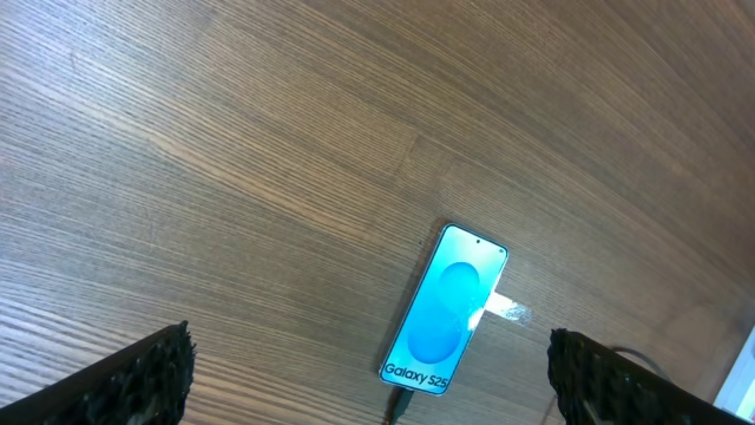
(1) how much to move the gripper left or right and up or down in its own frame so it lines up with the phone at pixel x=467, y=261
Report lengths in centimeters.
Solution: Right: 7.7 centimeters / down: 11.0 centimeters
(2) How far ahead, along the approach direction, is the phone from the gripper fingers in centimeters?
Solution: About 20.7 centimeters
